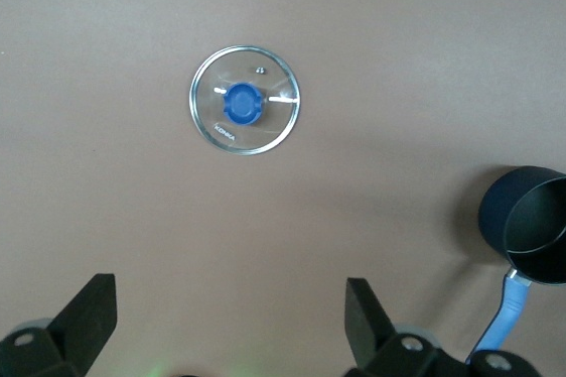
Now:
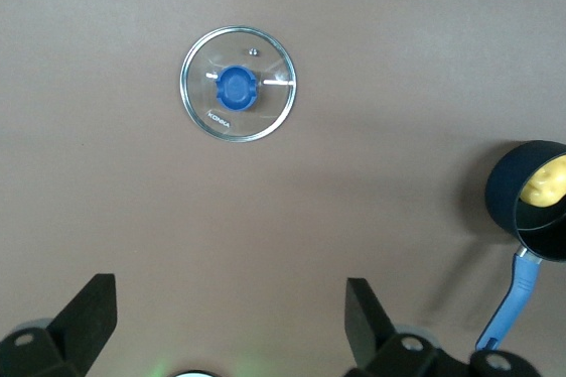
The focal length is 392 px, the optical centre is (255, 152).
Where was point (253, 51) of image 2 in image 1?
[260, 70]
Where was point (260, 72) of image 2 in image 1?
[266, 89]
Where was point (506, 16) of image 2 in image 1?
[501, 47]
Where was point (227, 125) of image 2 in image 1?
[232, 138]
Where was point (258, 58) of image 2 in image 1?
[264, 77]
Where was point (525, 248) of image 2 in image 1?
[515, 270]
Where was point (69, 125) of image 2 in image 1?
[83, 132]
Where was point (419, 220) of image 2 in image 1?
[414, 238]
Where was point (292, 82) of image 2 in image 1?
[296, 100]
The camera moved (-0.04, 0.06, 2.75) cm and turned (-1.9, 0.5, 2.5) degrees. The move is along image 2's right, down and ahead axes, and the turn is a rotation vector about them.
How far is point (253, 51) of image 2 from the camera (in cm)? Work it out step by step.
Match in image 1: (260, 70)
Lens distortion: small
Without the rotation = (260, 70) rotated by (1.9, -0.5, -2.5) degrees = (253, 56)
Parallax in y = 56 - 51 = 5 px, too small to triangulate
Depth: about 57.6 cm
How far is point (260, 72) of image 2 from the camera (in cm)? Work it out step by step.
Match in image 1: (266, 89)
Lens distortion: small
Without the rotation = (266, 89) rotated by (1.9, -0.5, -2.5) degrees = (260, 75)
Parallax in y = 75 - 72 = 3 px, too small to triangulate
Depth: about 58.3 cm
